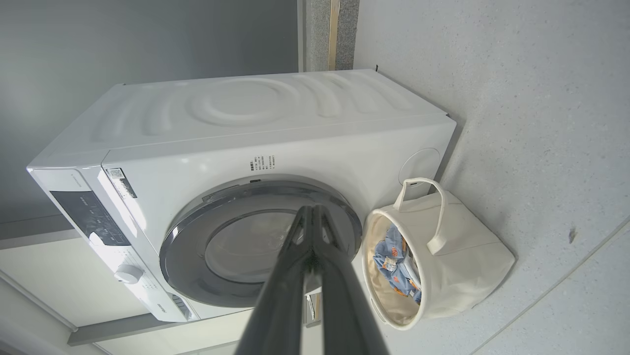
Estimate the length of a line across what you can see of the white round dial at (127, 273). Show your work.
Physical size ≈ 4.9 cm
Opposite edges: (116, 270), (139, 277)
Size in pixels = √((139 - 116)² + (277 - 270)²) = 24 px
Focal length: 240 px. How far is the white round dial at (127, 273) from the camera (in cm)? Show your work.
Depth = focal length × physical size / size in pixels = 240 × 4.9 / 24 = 49.0 cm
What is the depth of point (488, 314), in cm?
44.3
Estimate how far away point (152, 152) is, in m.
0.38
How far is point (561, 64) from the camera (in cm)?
29.0
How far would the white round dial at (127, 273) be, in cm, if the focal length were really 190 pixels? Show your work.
Depth = focal length × physical size / size in pixels = 190 × 4.9 / 24 = 38.8 cm
